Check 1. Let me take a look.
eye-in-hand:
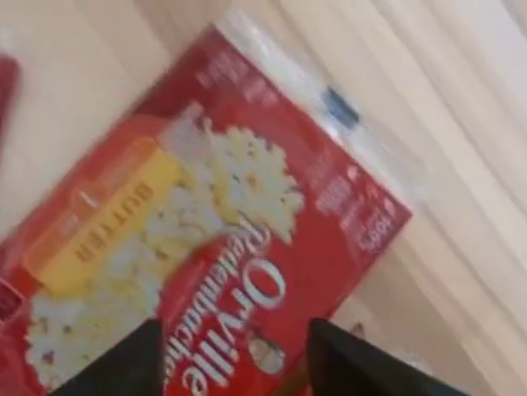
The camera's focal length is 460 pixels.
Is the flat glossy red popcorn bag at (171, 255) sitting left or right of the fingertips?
left

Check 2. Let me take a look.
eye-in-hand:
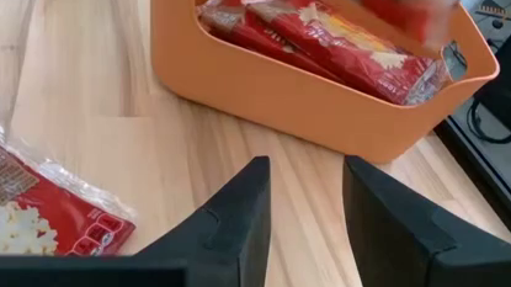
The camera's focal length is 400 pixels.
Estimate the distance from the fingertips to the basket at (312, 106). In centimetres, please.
20.6

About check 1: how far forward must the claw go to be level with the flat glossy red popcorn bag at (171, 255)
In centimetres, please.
5.5

